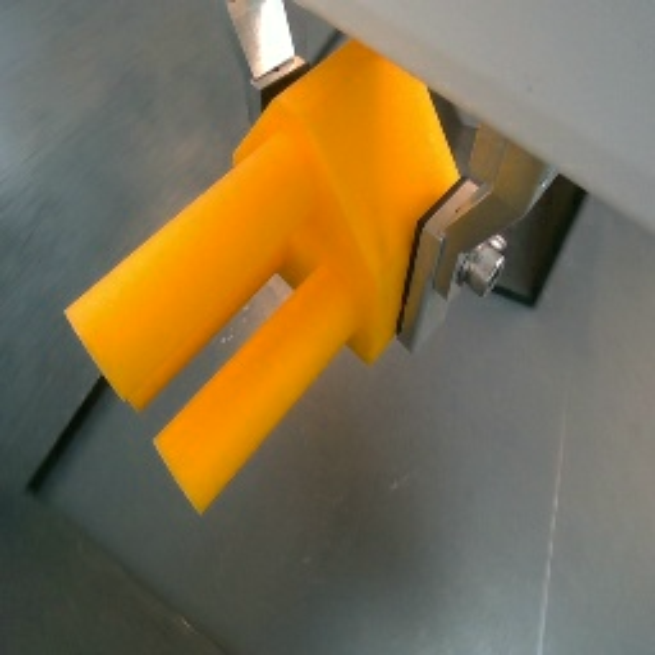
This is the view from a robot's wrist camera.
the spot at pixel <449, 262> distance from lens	11 centimetres.
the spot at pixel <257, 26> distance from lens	14 centimetres.
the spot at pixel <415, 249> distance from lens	12 centimetres.
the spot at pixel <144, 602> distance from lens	18 centimetres.
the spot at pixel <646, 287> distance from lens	26 centimetres.
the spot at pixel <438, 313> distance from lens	13 centimetres.
